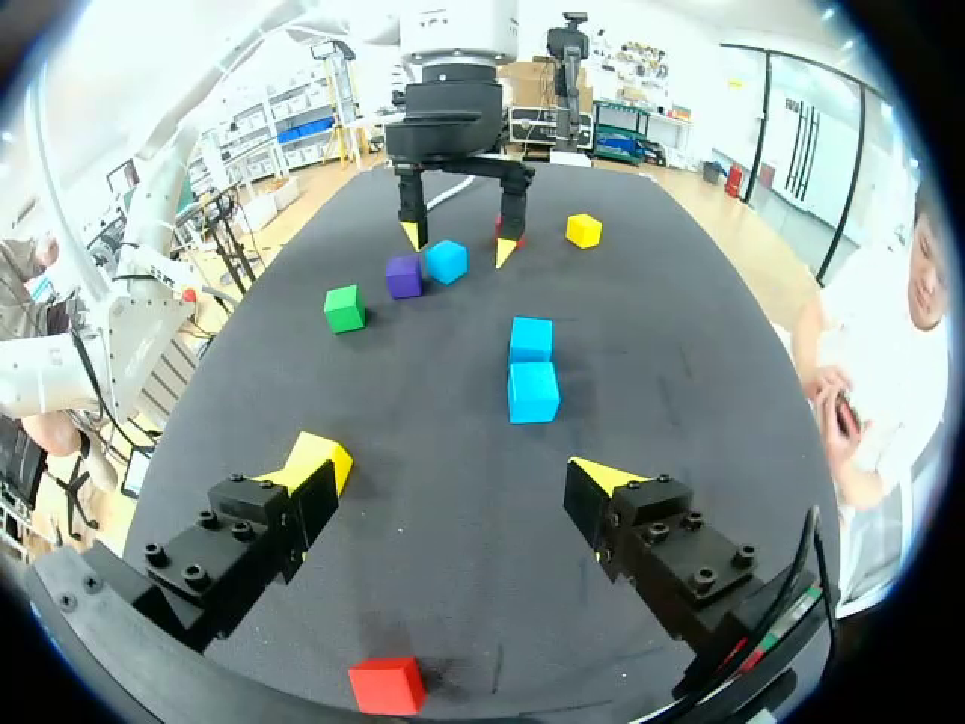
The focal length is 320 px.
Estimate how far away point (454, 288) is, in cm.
31.2
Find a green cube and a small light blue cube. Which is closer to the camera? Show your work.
Green cube: pixel (343, 302), depth ≈ 26.5 cm
Small light blue cube: pixel (447, 260), depth ≈ 29.9 cm
Compare the depths: 26.5 < 29.9
Closer to the camera: green cube
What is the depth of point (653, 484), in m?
0.067
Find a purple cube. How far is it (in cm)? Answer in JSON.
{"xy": [403, 272], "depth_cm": 28.8}
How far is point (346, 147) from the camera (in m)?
3.304
